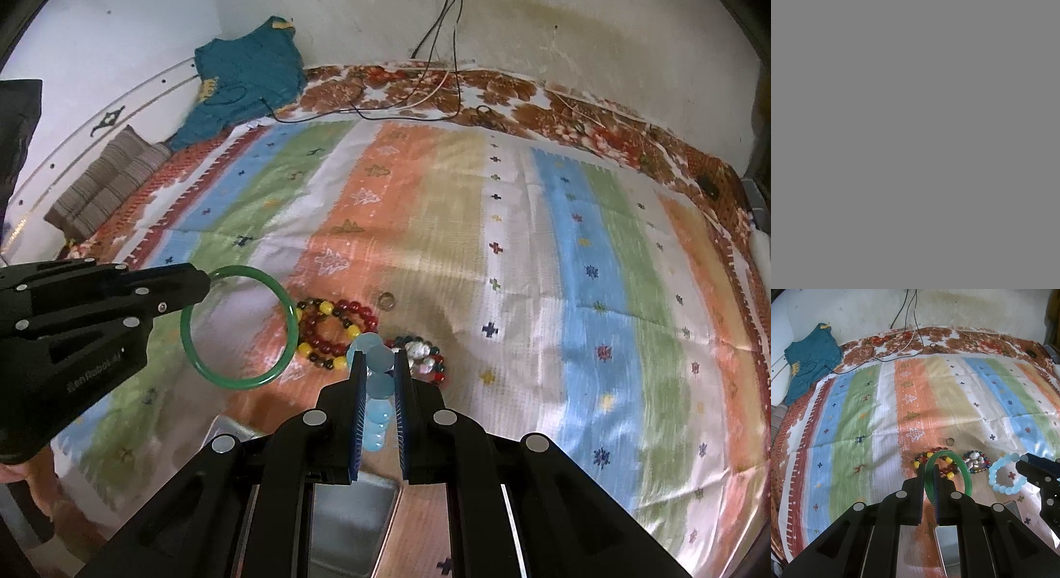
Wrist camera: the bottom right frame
Prompt: Compute the norm of the vector from the striped cloth located at (x=948, y=396) to pixel (x=887, y=423). Tell me briefly.
Response: distance from the striped cloth located at (x=948, y=396) to pixel (x=887, y=423) is roughly 0.196m

Prompt: Compute the norm of the vector from pixel (x=904, y=443) to pixel (x=979, y=362). Tell me briefly.
Response: distance from pixel (x=904, y=443) to pixel (x=979, y=362) is roughly 0.529m

Prompt: Compute the norm of the vector from pixel (x=973, y=442) to pixel (x=935, y=406). Tell me briefly.
Response: distance from pixel (x=973, y=442) to pixel (x=935, y=406) is roughly 0.146m

